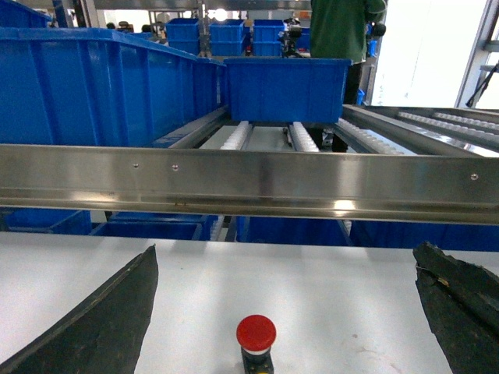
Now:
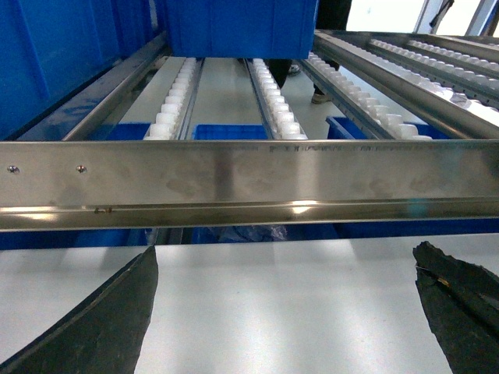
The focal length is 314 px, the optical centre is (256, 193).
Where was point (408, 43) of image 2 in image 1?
[434, 115]
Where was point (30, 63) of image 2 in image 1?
[146, 113]
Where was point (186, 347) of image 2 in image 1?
[230, 302]
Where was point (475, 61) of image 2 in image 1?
[492, 125]
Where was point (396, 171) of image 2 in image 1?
[387, 177]
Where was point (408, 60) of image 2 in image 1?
[428, 125]
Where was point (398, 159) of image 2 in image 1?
[387, 167]
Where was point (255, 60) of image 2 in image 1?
[294, 123]
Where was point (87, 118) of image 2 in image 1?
[179, 142]
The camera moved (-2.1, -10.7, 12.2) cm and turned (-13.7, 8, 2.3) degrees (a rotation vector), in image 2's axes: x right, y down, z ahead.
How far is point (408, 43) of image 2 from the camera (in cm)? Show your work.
In image 1: (434, 115)
Lens distortion: small
Without the rotation = (434, 115) rotated by (13.7, -8, -2.3) degrees = (388, 30)
Shift in x = 388 - 408 = -20 px
Pixels from centre = 388 - 256 = 132 px
Depth = (focal length * move right - pixels from centre * move ahead) / shift = (314 * (-2.1) - 132 * 12.2) / (-20) = (-659.4 - 1610.4) / (-20) = -2269.8 / (-20) = 113.5 cm
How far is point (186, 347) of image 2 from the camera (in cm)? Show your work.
In image 1: (230, 302)
Lens distortion: small
Without the rotation = (230, 302) rotated by (13.7, -8, -2.3) degrees = (190, 226)
Shift in y = 226 - 347 = -121 px
Pixels from centre = 226 - 193 = 33 px
Depth = (focal length * move down - pixels from centre * move ahead) / shift = (314 * (-10.7) - 33 * 12.2) / (-121) = (-3359.8 - 402.6) / (-121) = -3762.4 / (-121) = 31.1 cm
